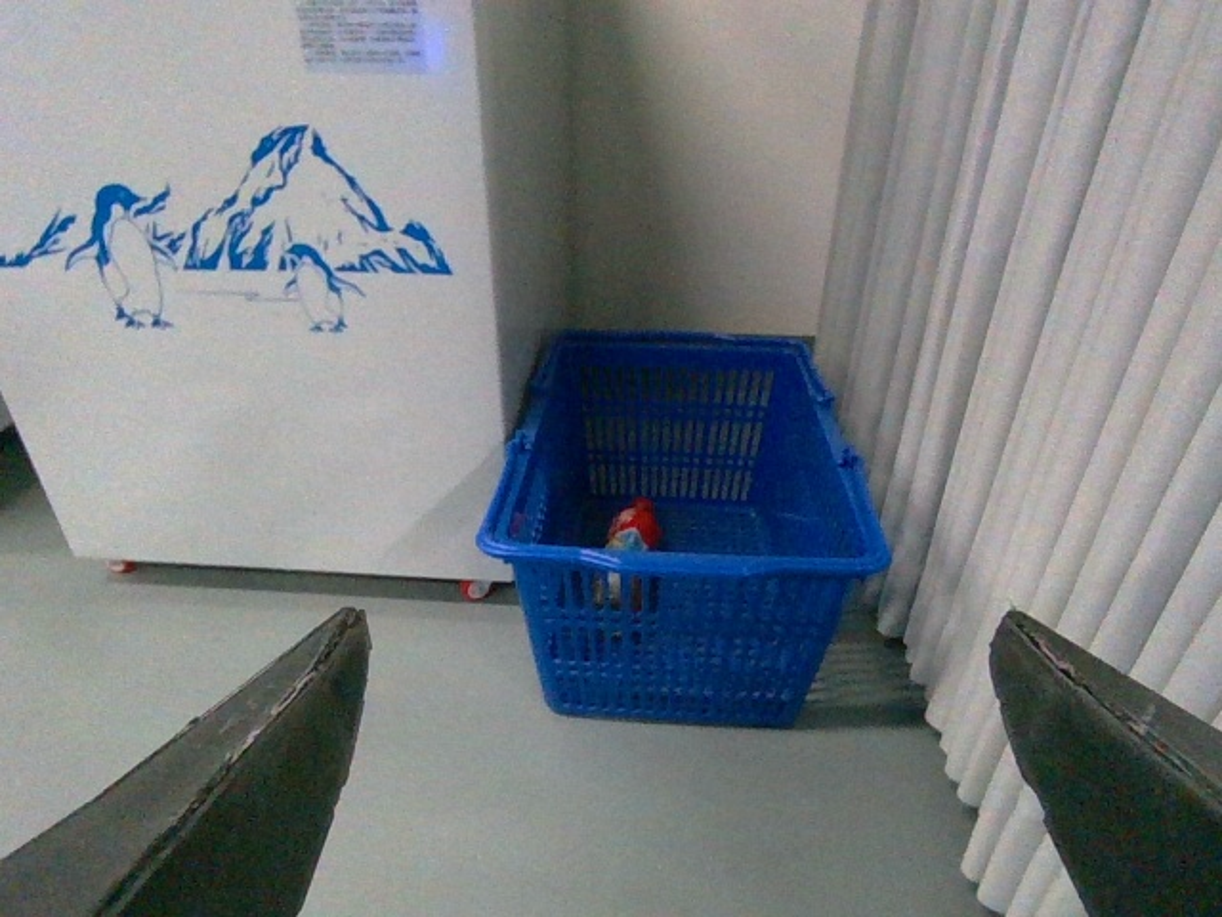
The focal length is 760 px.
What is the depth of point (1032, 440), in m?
0.552
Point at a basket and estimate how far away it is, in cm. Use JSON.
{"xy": [671, 652], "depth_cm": 72.8}
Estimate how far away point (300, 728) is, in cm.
8.3
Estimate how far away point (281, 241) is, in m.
0.665
